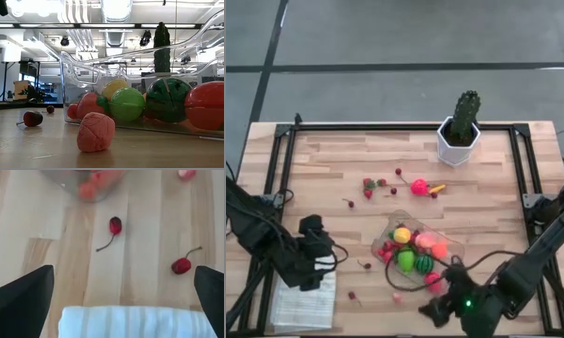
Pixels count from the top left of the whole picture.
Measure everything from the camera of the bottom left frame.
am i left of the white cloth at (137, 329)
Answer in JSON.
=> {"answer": true}
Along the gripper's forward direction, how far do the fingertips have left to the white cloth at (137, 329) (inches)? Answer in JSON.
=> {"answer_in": 4.0}
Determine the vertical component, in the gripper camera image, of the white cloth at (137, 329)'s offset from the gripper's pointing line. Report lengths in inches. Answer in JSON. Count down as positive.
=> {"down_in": 5.1}
